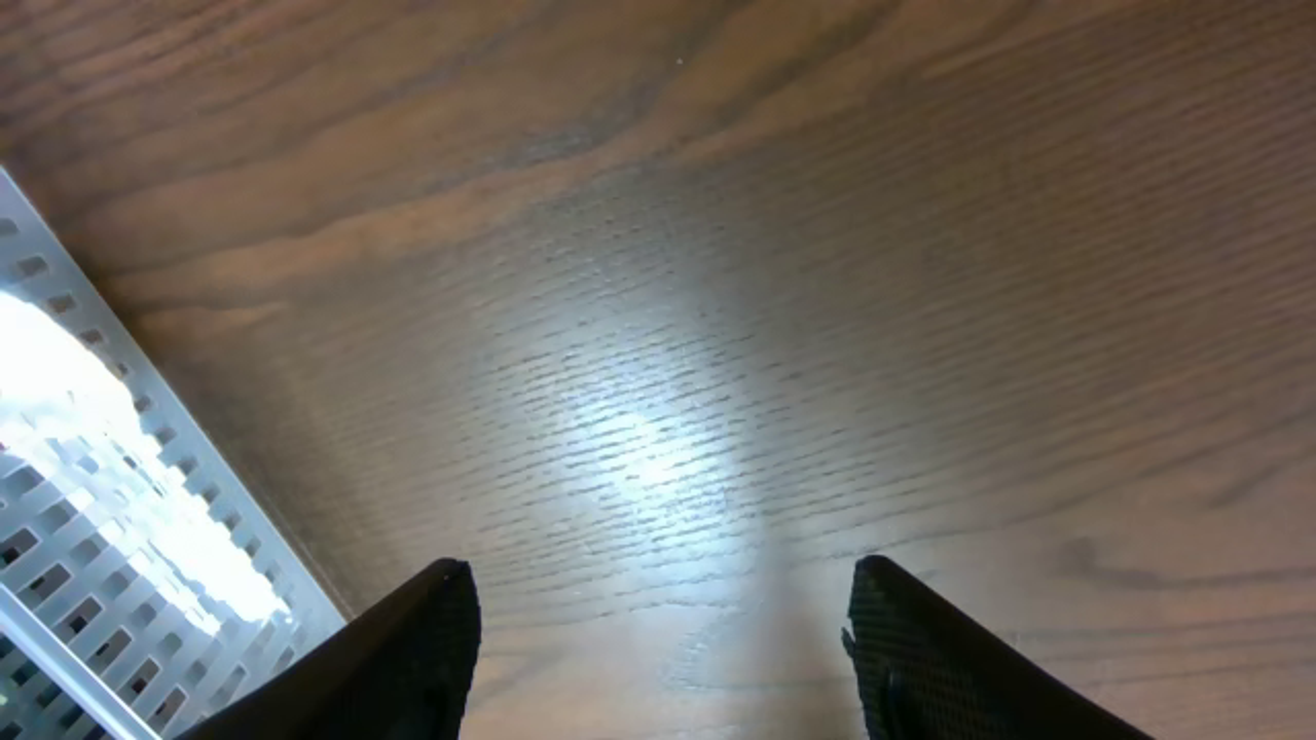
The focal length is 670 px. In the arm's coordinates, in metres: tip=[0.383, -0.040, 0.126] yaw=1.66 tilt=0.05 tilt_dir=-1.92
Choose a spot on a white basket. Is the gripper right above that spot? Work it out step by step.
White basket: at (167, 605)
Going straight down, the gripper lands at: (674, 307)
Gap right in the picture ≈ -0.167 m
Gap up in the picture ≈ -0.092 m
Picture right, in the arm's axes = (cos(yaw), sin(yaw)) = (cos(1.66), sin(1.66)) = (-0.089, 0.996)
Picture up, in the arm's axes = (-sin(yaw), cos(yaw)) = (-0.996, -0.089)
Move = gap right * picture right + gap up * picture up = -0.167 * (-0.089, 0.996) + (-0.092) * (-0.996, -0.089) = (0.106, -0.158) m
Target = tip + move = (0.383, -0.040) + (0.106, -0.158) = (0.489, -0.198) m
Length of the move = sqrt(0.106^2 + (-0.158)^2) = 0.190 m
Lined up (within 0.02 m)? 0.190 >= 0.02, so no
